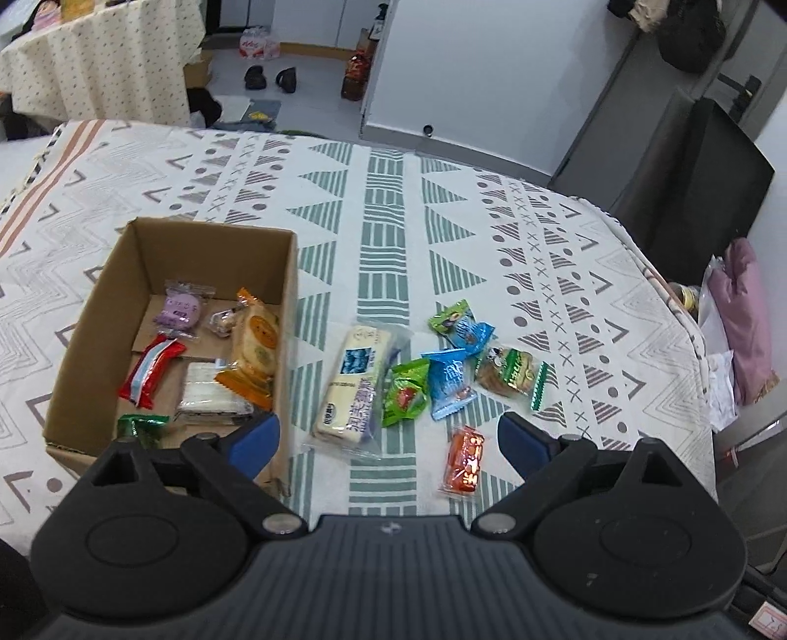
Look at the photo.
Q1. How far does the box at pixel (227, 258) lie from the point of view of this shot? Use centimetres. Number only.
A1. 28.3

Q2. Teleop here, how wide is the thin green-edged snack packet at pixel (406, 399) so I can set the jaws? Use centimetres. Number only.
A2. 3.2

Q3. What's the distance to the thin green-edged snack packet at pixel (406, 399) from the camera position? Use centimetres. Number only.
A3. 29.3

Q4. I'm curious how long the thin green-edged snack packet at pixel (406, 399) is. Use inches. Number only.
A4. 1.9

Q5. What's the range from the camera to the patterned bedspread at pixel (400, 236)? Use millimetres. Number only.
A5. 437

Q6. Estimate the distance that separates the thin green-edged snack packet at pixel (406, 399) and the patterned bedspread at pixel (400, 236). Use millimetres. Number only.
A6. 222

